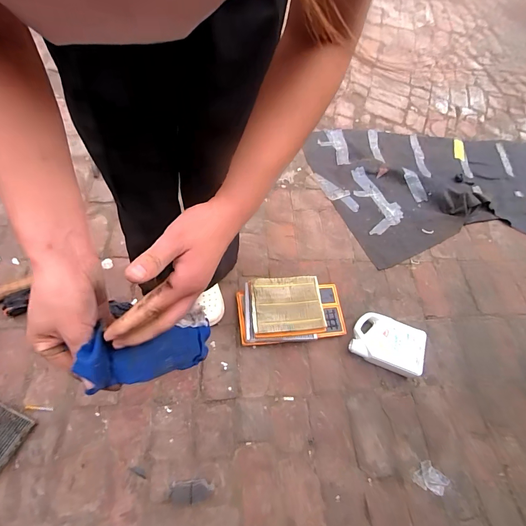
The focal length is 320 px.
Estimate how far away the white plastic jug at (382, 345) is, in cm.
109.9
